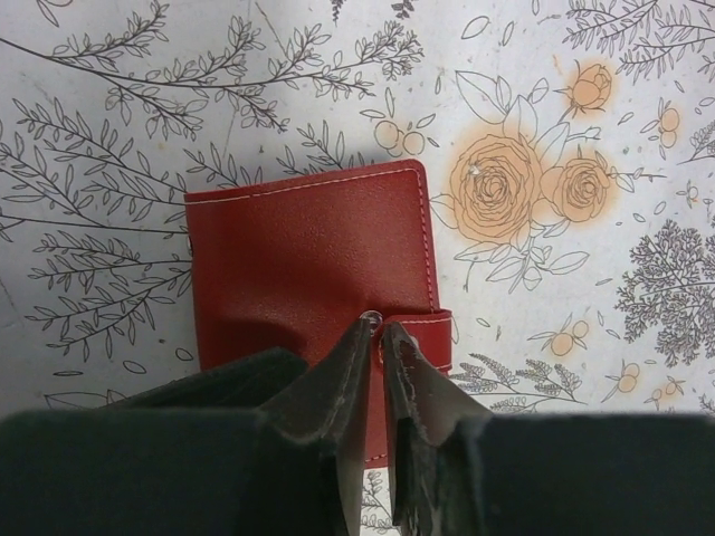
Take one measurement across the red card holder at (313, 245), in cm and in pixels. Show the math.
Physical span ~ 7.6 cm
Opposite edges: (193, 286), (433, 265)
Apparent span = sqrt((433 - 193)**2 + (286 - 265)**2) = 241 px
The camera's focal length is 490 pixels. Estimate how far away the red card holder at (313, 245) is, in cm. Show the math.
Depth = focal length * physical span / apparent span = 490 * 7.6 / 241 = 15.5 cm
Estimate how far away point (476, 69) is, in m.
0.173
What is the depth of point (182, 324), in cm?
15.8
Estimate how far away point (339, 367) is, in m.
0.103
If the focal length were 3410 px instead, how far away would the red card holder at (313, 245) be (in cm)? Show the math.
Depth = focal length * physical span / apparent span = 3410 * 7.6 / 241 = 107.5 cm
